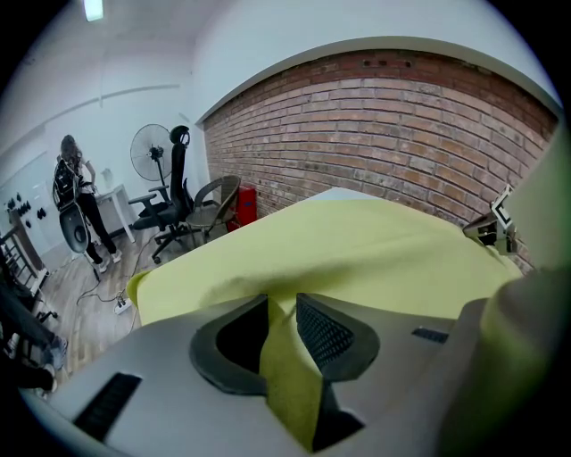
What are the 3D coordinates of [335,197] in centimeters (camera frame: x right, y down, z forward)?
(15.6, -9.7, 39.1)

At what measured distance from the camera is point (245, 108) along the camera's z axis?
976mm

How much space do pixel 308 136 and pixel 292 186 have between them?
369mm

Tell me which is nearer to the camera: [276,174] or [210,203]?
[276,174]

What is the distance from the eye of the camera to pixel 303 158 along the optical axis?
81.6cm

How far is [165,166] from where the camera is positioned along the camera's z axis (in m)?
1.496

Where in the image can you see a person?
(92, 209)

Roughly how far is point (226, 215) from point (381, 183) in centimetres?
111.0

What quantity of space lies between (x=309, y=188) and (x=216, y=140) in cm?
160.9

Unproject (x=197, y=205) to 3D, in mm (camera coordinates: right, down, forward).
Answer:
(-857, -237, 1203)

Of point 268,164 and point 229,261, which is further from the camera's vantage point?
point 268,164

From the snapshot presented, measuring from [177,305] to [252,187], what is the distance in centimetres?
132.4

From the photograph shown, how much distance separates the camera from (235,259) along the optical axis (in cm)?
16.1

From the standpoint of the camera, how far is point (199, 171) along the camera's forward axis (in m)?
2.059

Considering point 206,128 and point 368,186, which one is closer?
point 368,186

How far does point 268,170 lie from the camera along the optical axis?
1.087 metres

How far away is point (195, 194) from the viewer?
2.175m

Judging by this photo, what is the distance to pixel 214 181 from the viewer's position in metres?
1.250
